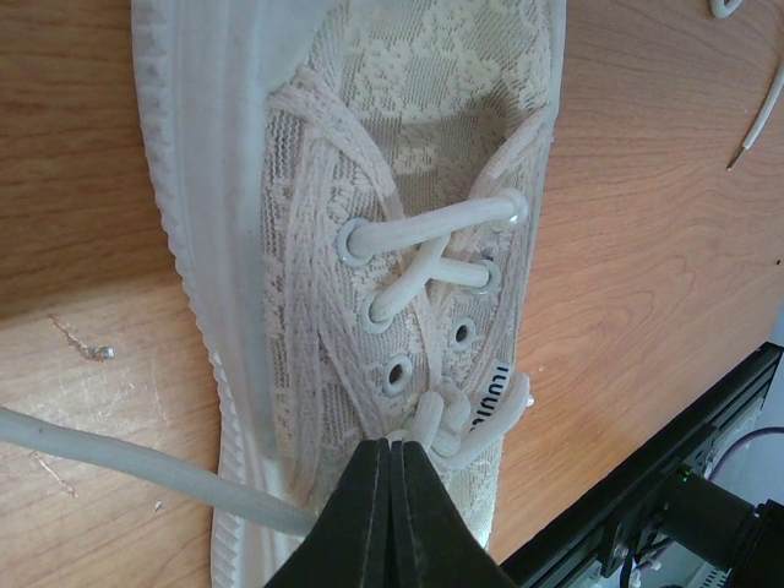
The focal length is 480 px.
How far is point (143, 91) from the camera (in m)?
0.088
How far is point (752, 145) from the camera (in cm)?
33.3
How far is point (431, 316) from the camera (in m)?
0.106
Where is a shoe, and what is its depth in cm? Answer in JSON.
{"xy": [347, 152], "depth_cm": 8.1}
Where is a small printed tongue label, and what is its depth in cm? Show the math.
Position in the image: (496, 385)
Endpoints: (477, 425), (506, 363)
Span in pixels = √((506 - 477)² + (425 - 363)²) = 68 px
True span ≈ 1.8 cm
Distance from the camera = focal length · true span / span in pixels = 480 · 1.8 / 68 = 12.7 cm
